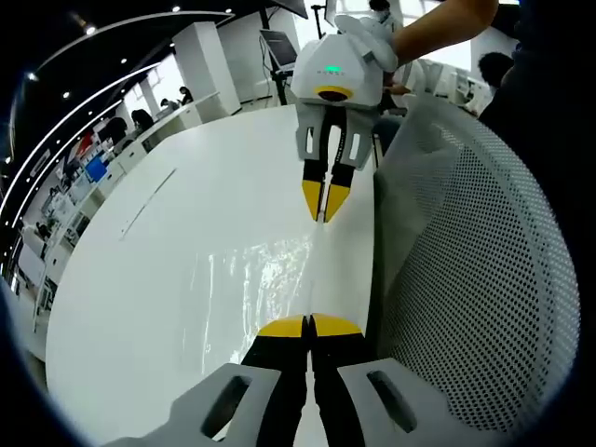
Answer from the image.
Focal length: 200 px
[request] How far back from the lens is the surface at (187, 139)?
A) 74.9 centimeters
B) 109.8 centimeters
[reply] A
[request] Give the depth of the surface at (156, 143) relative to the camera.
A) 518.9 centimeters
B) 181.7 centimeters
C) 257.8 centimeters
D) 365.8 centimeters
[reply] C
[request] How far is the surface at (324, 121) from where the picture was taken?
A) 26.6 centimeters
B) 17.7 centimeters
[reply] B
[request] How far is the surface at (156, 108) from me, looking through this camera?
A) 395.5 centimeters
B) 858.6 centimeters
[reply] A
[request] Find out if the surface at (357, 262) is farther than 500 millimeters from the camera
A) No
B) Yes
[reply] A
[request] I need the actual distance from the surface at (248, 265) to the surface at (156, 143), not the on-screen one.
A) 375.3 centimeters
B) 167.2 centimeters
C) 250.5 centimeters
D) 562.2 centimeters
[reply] A
